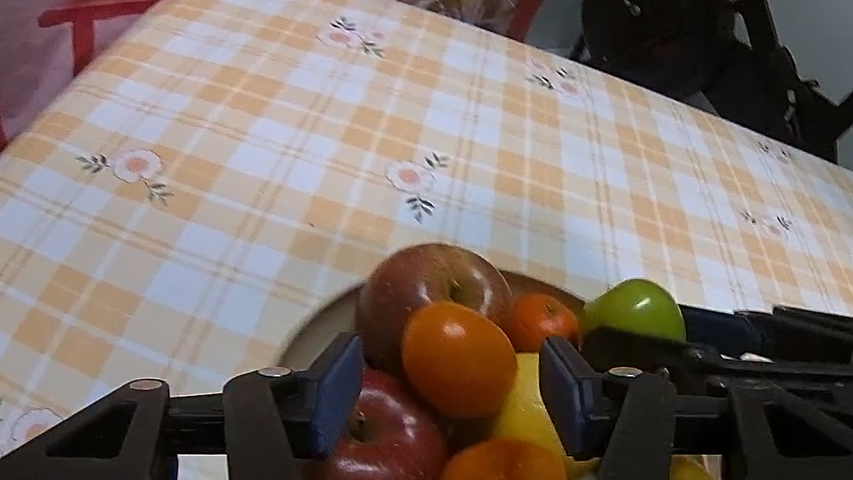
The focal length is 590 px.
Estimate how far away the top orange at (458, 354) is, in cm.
19.5
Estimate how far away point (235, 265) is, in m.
0.276
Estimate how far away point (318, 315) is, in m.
0.239
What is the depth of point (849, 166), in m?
1.312
